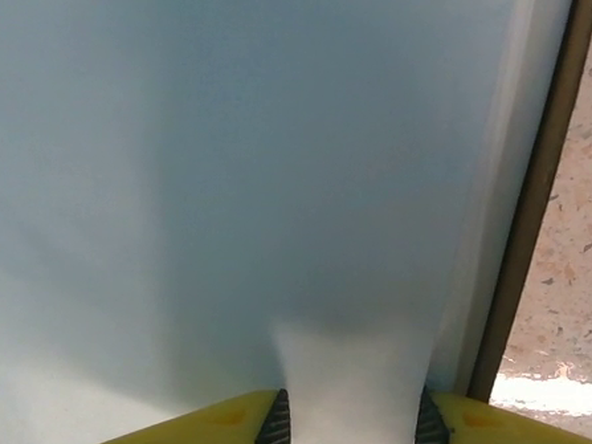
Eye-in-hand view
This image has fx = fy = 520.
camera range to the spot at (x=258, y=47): 3.7 inches
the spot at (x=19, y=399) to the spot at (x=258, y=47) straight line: 3.5 inches
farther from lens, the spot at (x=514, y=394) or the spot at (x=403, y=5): The spot at (x=514, y=394)
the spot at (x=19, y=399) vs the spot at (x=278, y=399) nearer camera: The spot at (x=278, y=399)
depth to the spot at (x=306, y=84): 3.7 inches
